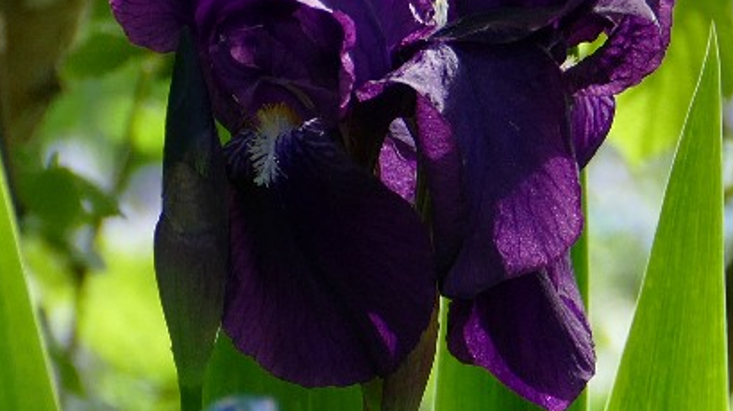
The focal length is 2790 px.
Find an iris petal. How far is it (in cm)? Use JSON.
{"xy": [326, 268], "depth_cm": 57.9}
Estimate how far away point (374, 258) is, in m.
0.575
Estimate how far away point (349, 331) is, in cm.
57.7
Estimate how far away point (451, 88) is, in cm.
57.0
